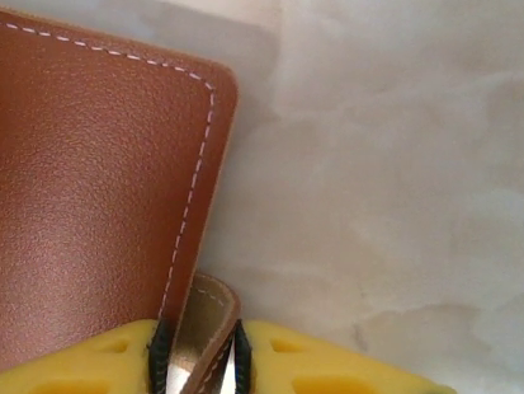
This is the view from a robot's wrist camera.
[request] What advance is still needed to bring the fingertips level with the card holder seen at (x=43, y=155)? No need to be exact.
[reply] 0.02 m along the approach axis.
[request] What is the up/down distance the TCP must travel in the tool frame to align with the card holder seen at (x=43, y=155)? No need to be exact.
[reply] Moving 0.03 m up aligns it.
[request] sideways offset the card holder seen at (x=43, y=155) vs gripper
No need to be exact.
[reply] Roughly 0.03 m left for the card holder seen at (x=43, y=155).
